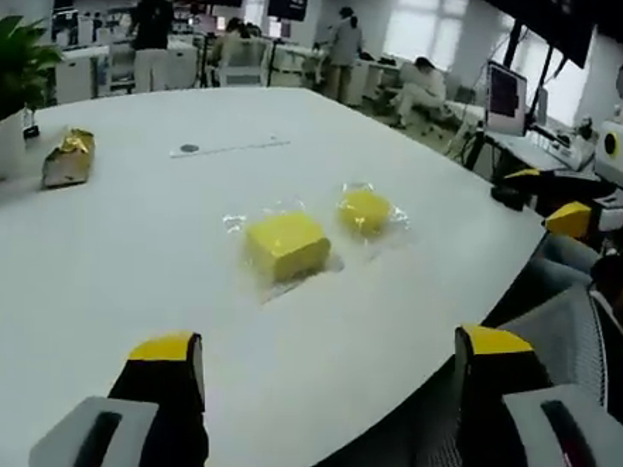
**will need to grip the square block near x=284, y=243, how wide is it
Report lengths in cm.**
9.8 cm.

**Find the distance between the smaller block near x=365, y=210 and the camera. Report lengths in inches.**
17.8 in.

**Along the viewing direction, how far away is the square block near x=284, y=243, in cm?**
34.7 cm.

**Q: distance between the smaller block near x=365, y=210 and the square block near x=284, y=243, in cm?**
15.4 cm.

